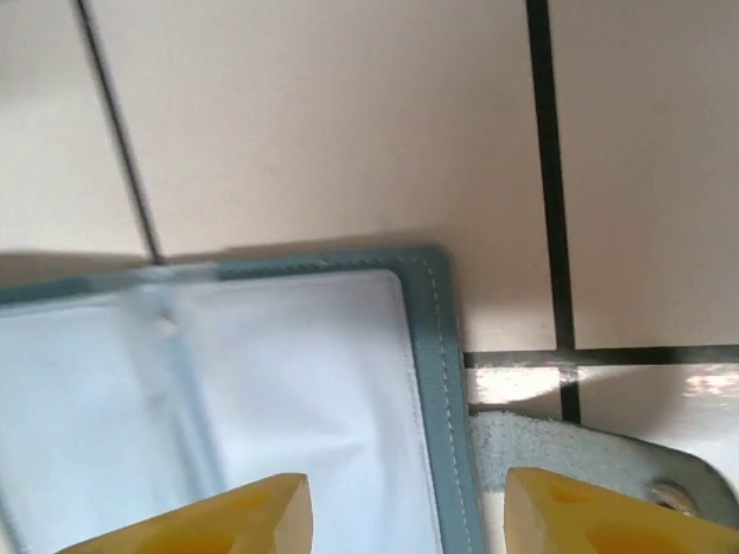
If I'm looking through this camera, how far away is the surface at 164,281, in centimeters?
=> 14.5cm
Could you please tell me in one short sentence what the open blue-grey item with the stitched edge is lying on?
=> It is lying on a pale tiled surface with dark grout lines.
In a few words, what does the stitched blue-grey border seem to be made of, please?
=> Leather or imitation leather
Please tell me the depth of the surface at 304,73 as seen from the camera. I need it in centimeters.
=> 11.7cm
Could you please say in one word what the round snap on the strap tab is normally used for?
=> Fastening
How far is the snap at 671,496 from where the picture was taken, in centimeters?
=> 11.3cm
How much distance separates the camera from the surface at 67,18, in centimeters?
=> 13.3cm
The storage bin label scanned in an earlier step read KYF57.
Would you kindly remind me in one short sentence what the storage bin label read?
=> The storage bin label read KYF57.
